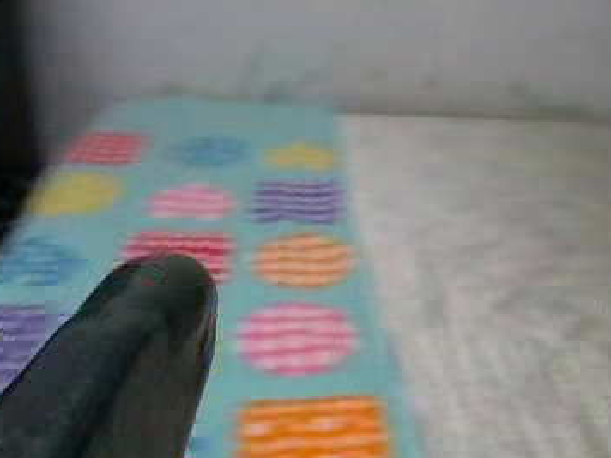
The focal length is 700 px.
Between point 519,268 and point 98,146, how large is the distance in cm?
65.3

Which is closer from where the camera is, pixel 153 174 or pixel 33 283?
pixel 33 283

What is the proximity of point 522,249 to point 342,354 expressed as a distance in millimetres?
326

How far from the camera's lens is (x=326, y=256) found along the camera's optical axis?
850mm

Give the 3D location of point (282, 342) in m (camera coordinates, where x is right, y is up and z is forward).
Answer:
(-0.021, -0.113, 0.702)

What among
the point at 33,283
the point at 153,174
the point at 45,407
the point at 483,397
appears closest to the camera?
the point at 45,407

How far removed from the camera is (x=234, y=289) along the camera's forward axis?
787mm

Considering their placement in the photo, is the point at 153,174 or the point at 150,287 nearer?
the point at 150,287

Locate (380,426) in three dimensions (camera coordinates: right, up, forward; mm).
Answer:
(65, -171, 598)

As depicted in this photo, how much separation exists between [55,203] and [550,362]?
64.6 cm

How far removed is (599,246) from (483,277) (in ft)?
0.640

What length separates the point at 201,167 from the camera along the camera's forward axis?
106.0 centimetres

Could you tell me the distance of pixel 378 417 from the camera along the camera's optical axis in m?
0.607

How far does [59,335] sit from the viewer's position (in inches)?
3.15

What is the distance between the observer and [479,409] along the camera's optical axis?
619mm

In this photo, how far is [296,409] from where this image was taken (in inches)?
24.27

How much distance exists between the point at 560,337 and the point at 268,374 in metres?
0.310

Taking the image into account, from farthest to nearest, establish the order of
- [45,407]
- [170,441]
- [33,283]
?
[33,283] → [170,441] → [45,407]

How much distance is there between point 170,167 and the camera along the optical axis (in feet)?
3.464

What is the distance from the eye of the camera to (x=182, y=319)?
0.293 ft

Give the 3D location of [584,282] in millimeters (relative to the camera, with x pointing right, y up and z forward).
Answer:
(338, -64, 815)

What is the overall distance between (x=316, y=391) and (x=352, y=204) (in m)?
0.392

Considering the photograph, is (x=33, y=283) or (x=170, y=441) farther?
(x=33, y=283)
